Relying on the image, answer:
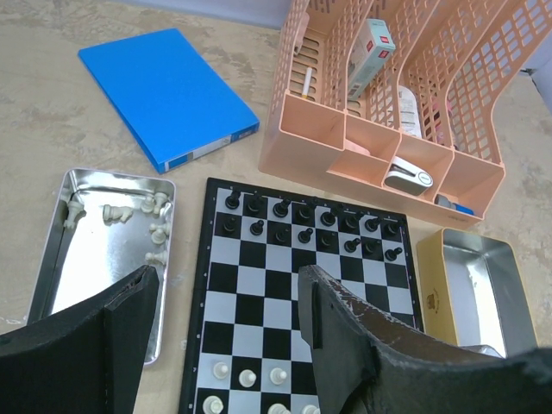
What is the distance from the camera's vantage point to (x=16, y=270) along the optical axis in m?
0.352

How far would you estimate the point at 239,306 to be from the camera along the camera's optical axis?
1.291 ft

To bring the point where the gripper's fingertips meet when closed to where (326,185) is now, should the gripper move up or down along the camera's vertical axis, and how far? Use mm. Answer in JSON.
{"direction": "up", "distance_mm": 56}

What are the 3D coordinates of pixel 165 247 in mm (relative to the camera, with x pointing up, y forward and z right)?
(-45, 409, -125)

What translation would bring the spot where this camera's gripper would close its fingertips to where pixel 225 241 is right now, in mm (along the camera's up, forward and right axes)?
(-14, 275, -41)

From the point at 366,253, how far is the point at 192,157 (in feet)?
0.826

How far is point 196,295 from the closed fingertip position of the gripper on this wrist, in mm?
256

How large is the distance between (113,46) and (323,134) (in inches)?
12.79

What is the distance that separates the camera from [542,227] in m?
0.634

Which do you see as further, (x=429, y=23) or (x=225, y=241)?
(x=429, y=23)

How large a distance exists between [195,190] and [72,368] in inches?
15.56

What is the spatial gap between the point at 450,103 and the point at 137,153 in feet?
1.779

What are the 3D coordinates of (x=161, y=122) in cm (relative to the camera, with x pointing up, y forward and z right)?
(10.8, 47.0, -14.8)

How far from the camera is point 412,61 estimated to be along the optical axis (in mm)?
706

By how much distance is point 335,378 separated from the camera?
0.321 ft

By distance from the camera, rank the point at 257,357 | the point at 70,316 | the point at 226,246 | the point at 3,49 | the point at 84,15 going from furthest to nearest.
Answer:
the point at 84,15 > the point at 3,49 > the point at 226,246 > the point at 257,357 > the point at 70,316

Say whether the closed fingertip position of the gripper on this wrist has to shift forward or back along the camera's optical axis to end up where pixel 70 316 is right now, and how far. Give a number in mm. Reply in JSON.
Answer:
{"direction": "back", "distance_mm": 61}

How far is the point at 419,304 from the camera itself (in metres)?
0.469

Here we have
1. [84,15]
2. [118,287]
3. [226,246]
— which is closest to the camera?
[118,287]

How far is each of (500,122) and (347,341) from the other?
793 millimetres

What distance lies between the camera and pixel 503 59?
0.576 m

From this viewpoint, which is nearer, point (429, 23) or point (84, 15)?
point (84, 15)

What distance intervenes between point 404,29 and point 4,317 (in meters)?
0.631

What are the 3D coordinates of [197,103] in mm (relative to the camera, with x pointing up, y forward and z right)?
(143, 505, -108)

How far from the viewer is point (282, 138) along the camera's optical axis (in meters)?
0.441

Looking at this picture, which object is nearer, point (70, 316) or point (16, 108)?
point (70, 316)

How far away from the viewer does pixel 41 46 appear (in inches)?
19.11
